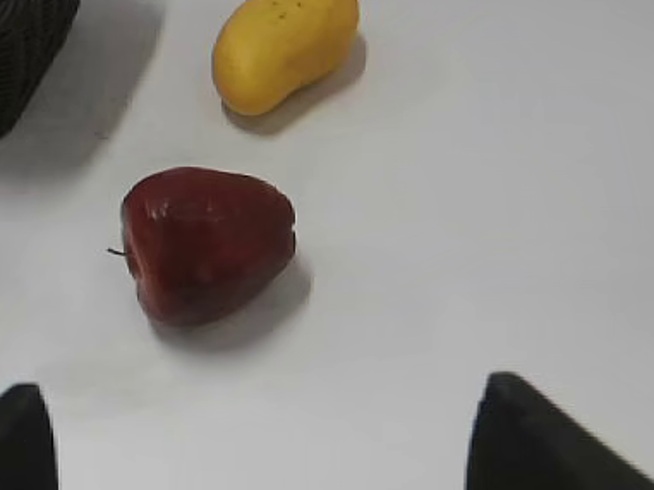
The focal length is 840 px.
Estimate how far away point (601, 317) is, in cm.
42.2
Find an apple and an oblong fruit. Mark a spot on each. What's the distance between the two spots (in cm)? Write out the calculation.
Apple: pixel (206, 245), depth: about 37.8 cm
Oblong fruit: pixel (285, 36), depth: about 49.9 cm
Offset across the image: about 13.2 cm
Depth offset = 49.9 - 37.8 = 12.1 cm
Straight-line distance = sqrt(offset across the image^2 + depth offset^2) = sqrt(13.2^2 + 12.1^2) = 17.9 cm
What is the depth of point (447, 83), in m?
0.55
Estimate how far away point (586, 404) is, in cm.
39.2
